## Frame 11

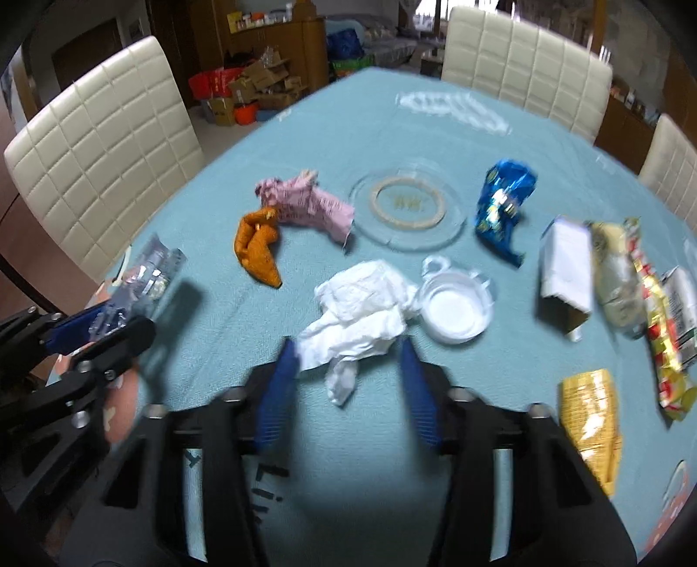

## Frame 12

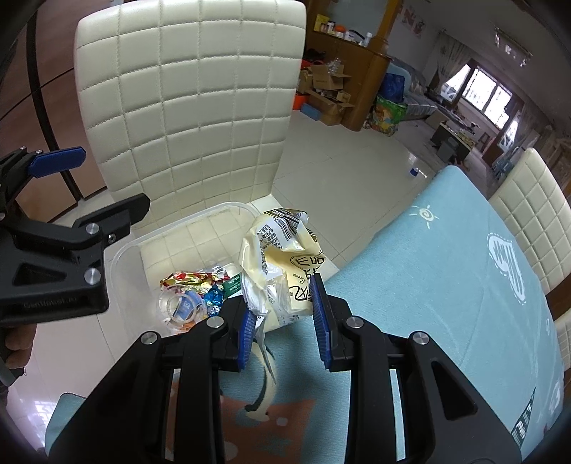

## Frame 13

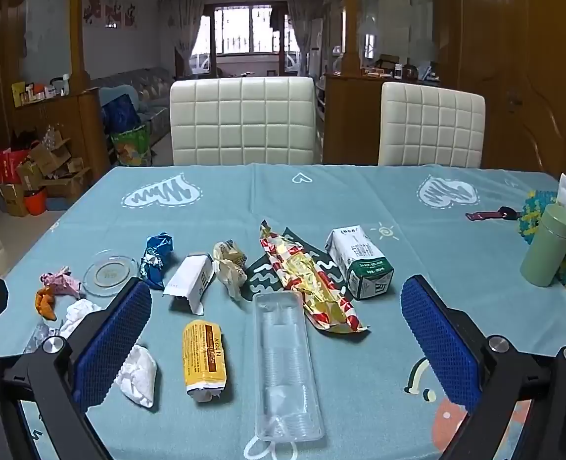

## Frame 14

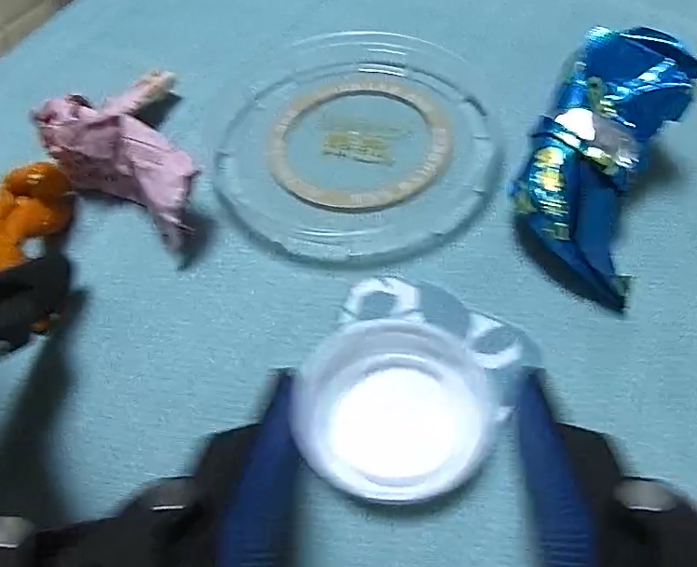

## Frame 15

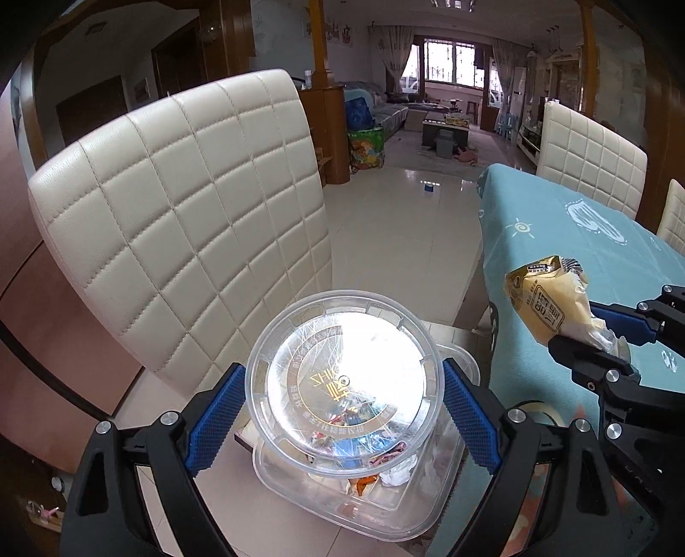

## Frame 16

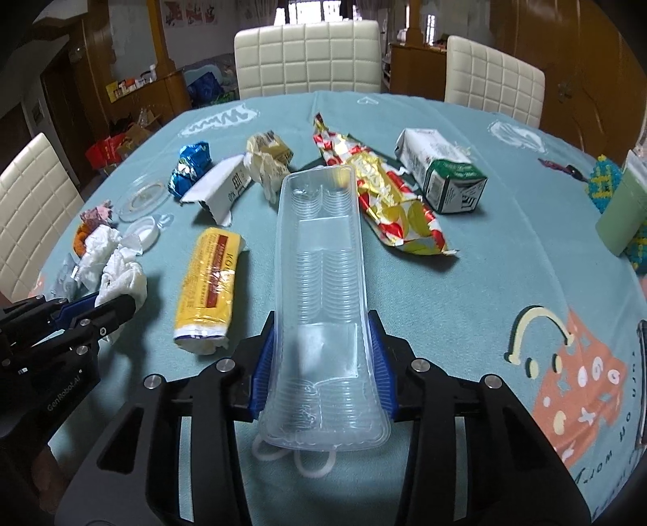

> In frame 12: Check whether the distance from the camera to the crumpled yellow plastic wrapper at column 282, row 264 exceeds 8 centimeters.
yes
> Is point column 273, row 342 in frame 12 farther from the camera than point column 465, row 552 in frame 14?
yes
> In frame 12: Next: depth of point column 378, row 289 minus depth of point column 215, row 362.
approx. 10.4 centimeters
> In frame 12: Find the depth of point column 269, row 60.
approx. 29.6 centimeters
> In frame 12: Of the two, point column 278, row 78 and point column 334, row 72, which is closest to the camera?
point column 278, row 78
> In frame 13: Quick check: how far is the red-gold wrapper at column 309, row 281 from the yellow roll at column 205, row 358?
approx. 15.8 centimeters
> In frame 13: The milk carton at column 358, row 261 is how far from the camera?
approx. 35.4 centimeters
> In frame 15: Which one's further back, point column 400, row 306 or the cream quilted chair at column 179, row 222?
the cream quilted chair at column 179, row 222
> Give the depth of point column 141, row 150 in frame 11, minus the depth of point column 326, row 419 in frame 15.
27.0 centimeters
